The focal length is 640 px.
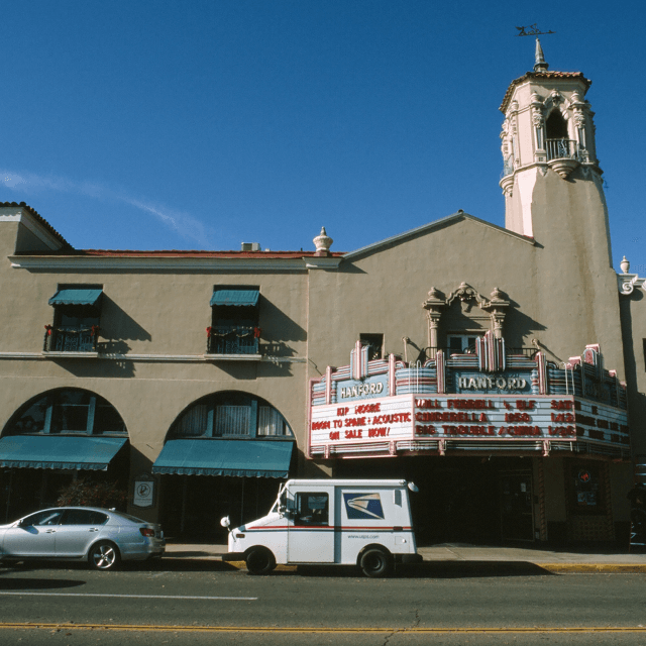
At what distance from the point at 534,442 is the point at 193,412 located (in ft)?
35.2

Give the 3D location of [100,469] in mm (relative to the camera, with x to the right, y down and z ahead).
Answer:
(-6722, 4435, 19406)

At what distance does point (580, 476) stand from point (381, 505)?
30.7ft

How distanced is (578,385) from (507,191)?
9336mm

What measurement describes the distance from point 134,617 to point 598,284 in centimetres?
1811

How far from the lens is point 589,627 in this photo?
884 cm

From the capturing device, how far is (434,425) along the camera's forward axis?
17.3m

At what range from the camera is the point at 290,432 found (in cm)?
2086

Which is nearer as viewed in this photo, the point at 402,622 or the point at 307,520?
the point at 402,622

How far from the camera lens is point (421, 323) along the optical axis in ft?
69.9

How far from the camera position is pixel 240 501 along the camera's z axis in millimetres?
20625

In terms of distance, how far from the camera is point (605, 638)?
8.23 m

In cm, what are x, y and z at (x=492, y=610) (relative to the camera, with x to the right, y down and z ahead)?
(264, 448, 1003)

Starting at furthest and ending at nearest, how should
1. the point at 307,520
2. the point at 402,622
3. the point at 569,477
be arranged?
the point at 569,477, the point at 307,520, the point at 402,622

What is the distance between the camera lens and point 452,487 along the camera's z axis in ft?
68.5

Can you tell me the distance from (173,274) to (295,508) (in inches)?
429

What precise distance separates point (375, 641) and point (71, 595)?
19.1ft

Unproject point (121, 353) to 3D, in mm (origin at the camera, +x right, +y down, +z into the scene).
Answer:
(-6708, 1026, 21406)

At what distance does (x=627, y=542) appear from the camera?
19.7 meters

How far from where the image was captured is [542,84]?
23.8 metres

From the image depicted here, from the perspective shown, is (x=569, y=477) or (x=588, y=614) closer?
(x=588, y=614)

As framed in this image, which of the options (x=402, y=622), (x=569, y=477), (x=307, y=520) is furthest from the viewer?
(x=569, y=477)

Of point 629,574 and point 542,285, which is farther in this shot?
point 542,285
